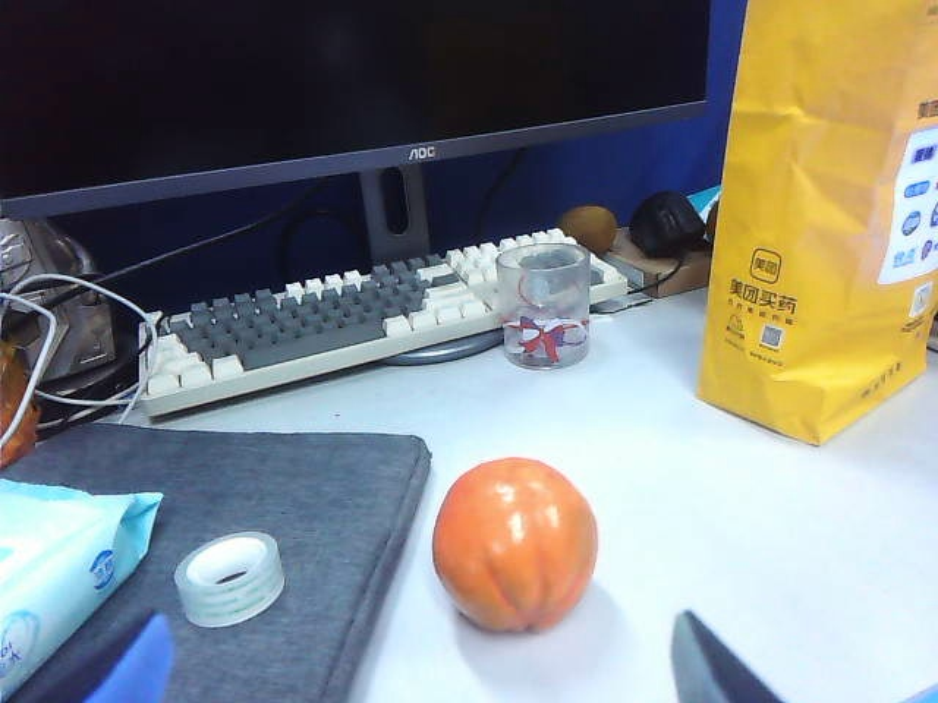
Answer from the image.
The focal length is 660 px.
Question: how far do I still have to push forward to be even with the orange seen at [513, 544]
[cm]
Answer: 14.0 cm

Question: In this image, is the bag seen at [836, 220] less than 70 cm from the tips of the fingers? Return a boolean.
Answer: True

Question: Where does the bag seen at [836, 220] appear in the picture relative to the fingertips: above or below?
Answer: Above

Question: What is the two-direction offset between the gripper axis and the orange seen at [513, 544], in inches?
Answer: 0.8 in to the right, 4.9 in down

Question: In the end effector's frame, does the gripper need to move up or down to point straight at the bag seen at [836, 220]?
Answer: Down

